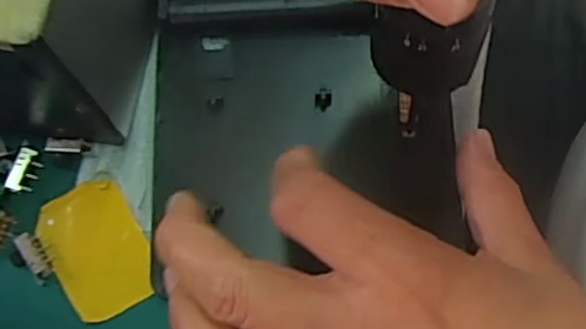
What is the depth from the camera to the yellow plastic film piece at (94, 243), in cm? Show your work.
Edges: (66, 192), (130, 309)
Actual size across the view: about 4.8 cm
Apparent size = sqrt((130 - 66)^2 + (309 - 192)^2) = 133 px
Focal length: about 720 px
Distance from the camera = focal length * actual size / apparent size = 720 * 4.8 / 133 = 26.0 cm
